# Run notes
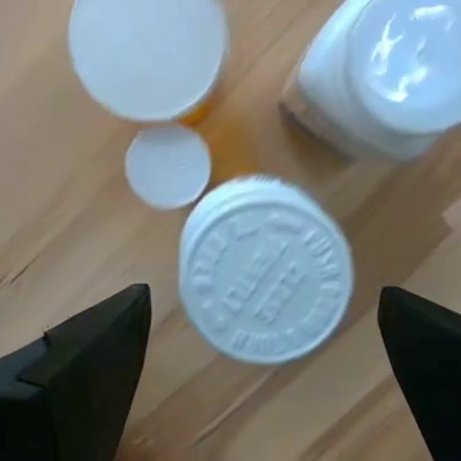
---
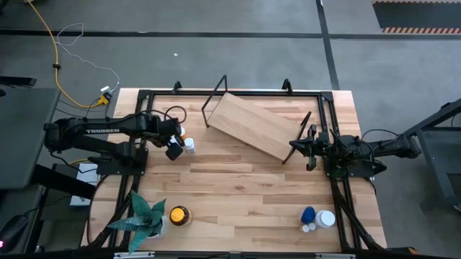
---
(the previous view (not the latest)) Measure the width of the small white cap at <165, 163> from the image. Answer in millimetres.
My estimate is 29 mm.
